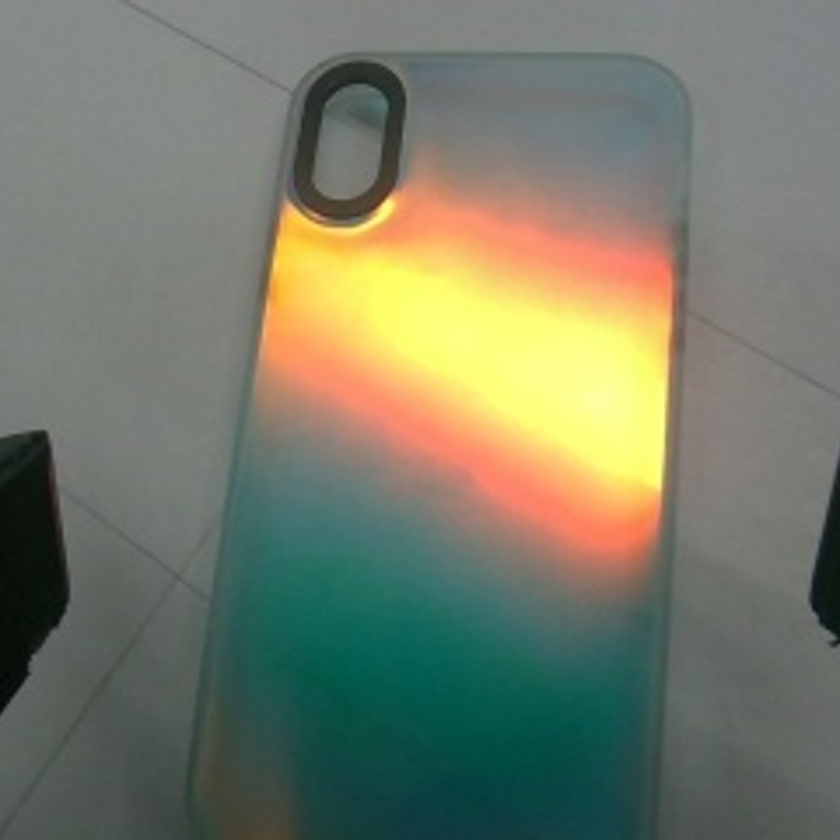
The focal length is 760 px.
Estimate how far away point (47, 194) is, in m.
0.16
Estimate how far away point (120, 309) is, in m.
0.15
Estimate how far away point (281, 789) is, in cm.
13.2
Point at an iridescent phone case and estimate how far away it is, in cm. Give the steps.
Position in the image: (432, 691)
Edge pixels: (240, 437), (670, 461)
Size in the image = √((670 − 240)² + (461 − 437)²) = 431 px
Physical size ≈ 7.8 cm
Distance = focal length × physical size ÷ size in the image = 760 × 7.8 ÷ 431 = 13.8 cm
